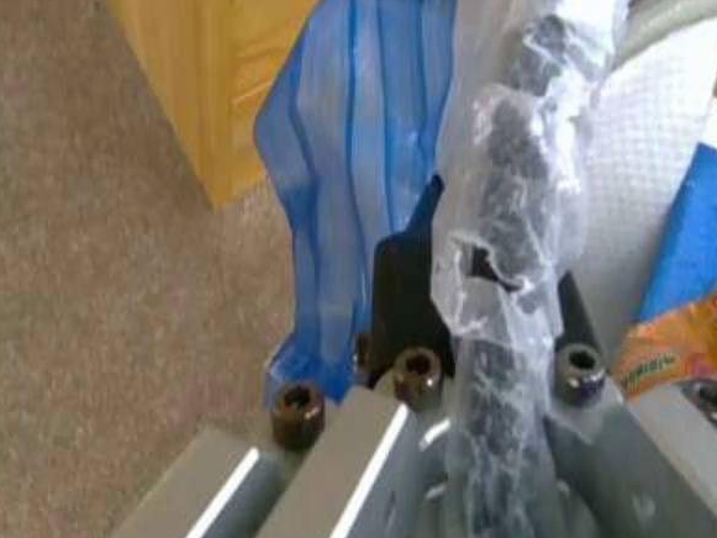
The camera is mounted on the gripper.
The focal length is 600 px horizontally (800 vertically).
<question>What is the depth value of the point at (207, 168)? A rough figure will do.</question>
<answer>46 cm</answer>
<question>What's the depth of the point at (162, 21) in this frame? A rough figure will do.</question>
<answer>43 cm</answer>
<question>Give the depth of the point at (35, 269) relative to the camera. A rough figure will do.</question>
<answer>44 cm</answer>
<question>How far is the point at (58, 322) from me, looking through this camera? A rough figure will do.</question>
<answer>43 cm</answer>
